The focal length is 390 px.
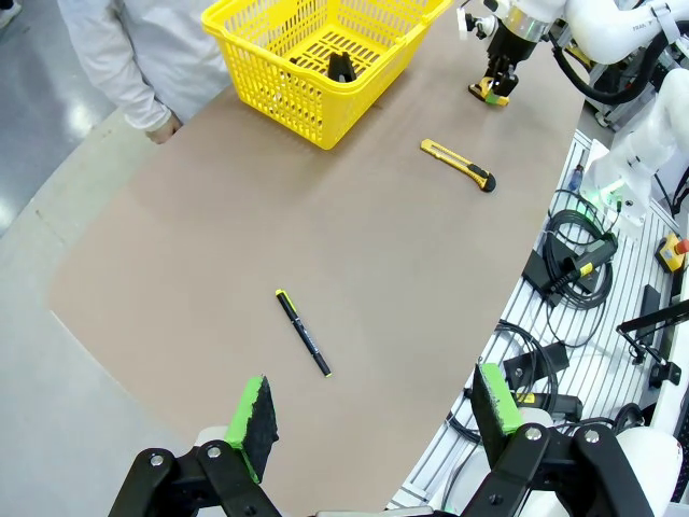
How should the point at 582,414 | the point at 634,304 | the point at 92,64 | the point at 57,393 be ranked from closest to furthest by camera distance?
the point at 92,64
the point at 582,414
the point at 634,304
the point at 57,393

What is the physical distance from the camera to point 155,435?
1.249m

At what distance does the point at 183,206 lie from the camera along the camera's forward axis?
1.785 feet

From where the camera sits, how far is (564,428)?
667 mm

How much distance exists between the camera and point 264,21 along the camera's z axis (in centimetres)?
52.5

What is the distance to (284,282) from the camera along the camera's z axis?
53.5cm

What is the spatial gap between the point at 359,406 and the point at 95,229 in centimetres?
47.8

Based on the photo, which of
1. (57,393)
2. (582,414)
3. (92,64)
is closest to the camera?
(92,64)

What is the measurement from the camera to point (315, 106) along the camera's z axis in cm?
48.6

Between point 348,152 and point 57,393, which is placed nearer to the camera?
point 348,152

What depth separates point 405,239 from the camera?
0.581m

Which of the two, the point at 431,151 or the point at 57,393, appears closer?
the point at 431,151

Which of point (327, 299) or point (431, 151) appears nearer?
point (327, 299)

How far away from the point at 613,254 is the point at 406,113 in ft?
1.898

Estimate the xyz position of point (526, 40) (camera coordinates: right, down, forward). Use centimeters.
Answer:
(28.8, -39.1, 50.9)

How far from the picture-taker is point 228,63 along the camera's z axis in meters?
0.500

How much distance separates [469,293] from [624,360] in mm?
526

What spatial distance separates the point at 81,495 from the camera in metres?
1.114

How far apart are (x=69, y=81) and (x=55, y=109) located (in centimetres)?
21.5

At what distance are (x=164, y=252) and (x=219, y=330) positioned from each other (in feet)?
0.470

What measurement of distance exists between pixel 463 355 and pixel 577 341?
0.385m

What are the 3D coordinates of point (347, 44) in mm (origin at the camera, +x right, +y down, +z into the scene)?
(-9, -470, 685)

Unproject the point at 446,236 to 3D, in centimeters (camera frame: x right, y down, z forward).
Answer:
(14.8, -6.6, 59.4)
